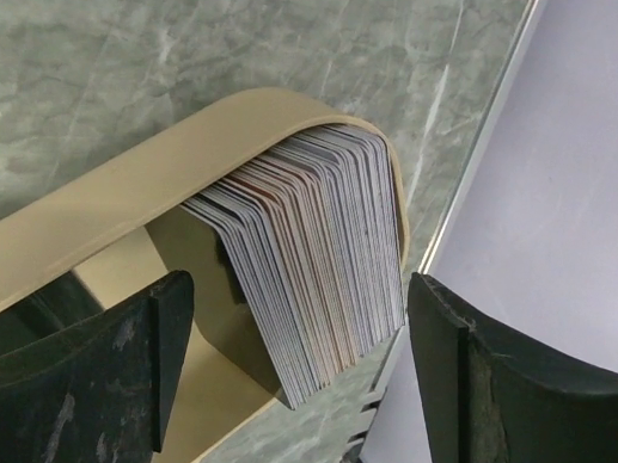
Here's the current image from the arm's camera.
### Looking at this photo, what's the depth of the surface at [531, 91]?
29.6 cm

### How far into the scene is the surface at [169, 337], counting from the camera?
13.1 cm

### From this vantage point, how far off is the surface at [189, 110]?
16.9 cm

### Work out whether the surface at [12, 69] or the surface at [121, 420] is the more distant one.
The surface at [12, 69]

